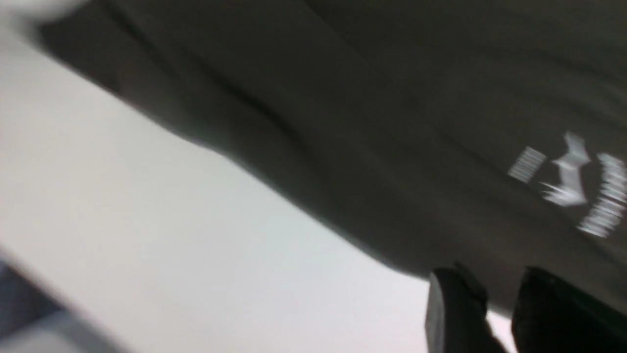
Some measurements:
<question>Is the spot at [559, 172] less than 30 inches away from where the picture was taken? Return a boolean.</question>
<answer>True</answer>
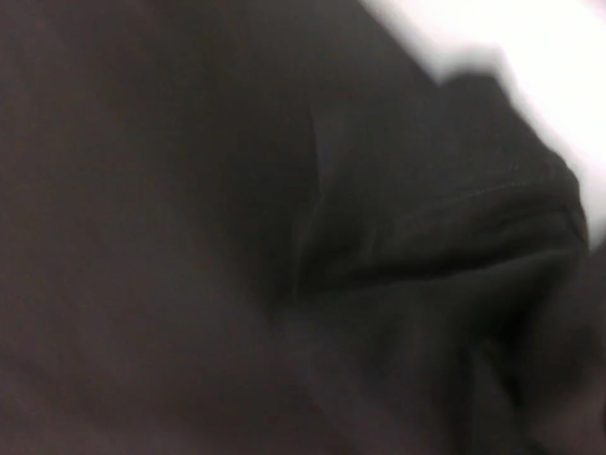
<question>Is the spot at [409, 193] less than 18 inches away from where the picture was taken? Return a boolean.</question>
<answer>True</answer>
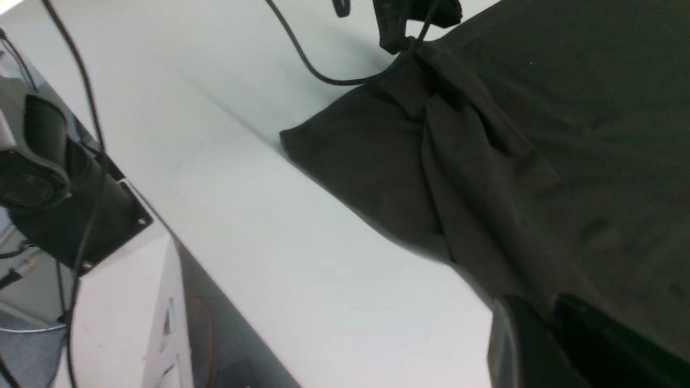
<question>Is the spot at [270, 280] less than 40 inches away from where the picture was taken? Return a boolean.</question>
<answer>True</answer>
